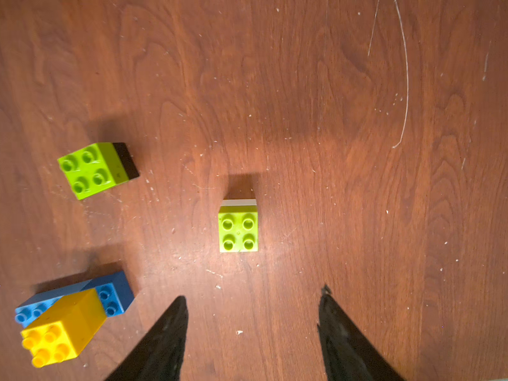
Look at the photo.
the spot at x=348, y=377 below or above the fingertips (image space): below
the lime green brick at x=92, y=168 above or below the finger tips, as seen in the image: above
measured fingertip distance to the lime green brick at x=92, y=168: 17 cm
